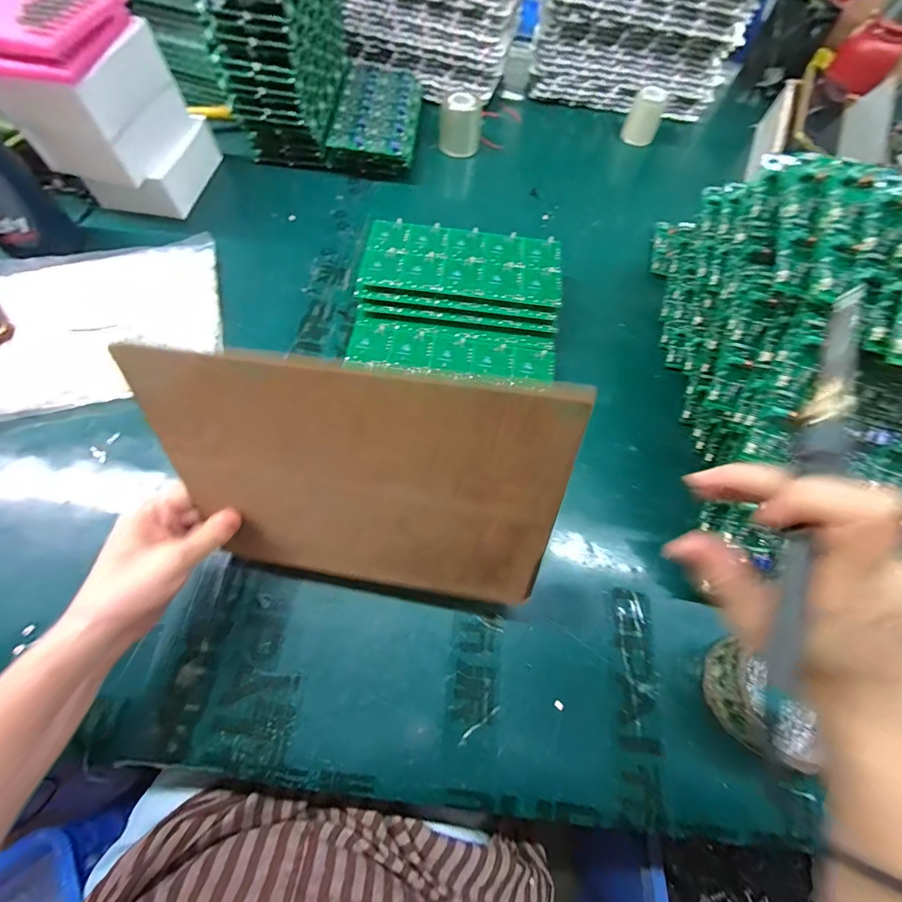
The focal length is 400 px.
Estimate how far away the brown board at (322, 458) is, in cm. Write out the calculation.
Opposite edges: (110, 356), (595, 404)
Actual size: about 32.0 cm
Apparent size = sqrt((595 - 110)^2 + (404 - 356)^2) = 487 px
Distance from the camera = focal length * actual size / apparent size = 400 * 32.0 / 487 = 26.3 cm
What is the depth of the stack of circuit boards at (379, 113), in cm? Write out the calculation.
Opposite edges: (384, 67), (364, 174)
Actual size: about 16.9 cm
Apparent size = sqrt((384 - 364)^2 + (174 - 67)^2) = 109 px
Distance from the camera = focal length * actual size / apparent size = 400 * 16.9 / 109 = 62.0 cm
